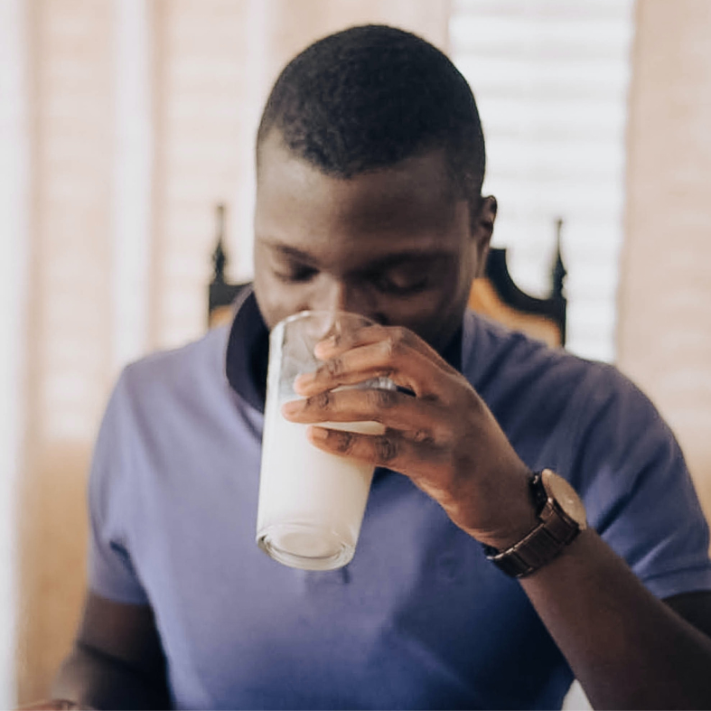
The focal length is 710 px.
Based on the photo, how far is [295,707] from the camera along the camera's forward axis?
792 mm

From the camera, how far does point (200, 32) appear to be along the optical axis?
5.95 feet

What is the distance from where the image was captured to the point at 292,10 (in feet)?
5.80

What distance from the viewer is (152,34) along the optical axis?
1789 mm

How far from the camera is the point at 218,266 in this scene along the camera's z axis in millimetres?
1431

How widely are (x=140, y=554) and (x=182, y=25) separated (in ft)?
4.71

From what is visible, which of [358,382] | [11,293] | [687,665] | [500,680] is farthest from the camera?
[11,293]

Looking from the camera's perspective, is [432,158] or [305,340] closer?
[305,340]

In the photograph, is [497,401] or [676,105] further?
[676,105]

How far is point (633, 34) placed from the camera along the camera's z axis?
188cm

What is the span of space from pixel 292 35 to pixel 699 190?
1102mm

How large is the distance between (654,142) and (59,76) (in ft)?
4.95

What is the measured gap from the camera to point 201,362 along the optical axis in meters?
0.97

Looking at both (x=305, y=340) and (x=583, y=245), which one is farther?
(x=583, y=245)

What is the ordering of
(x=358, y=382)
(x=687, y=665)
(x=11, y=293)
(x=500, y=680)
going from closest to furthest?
1. (x=358, y=382)
2. (x=687, y=665)
3. (x=500, y=680)
4. (x=11, y=293)

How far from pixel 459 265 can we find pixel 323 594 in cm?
38

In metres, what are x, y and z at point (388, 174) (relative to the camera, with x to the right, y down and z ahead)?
(0.03, -0.16, 0.65)

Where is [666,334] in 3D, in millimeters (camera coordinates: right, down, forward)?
(808, -54, 1857)

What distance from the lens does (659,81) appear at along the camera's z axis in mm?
1851

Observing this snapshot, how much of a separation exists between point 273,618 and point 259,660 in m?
0.05

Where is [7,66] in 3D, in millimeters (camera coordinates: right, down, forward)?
(-807, -671, 1658)

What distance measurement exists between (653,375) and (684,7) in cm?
95

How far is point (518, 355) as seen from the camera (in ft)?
2.95
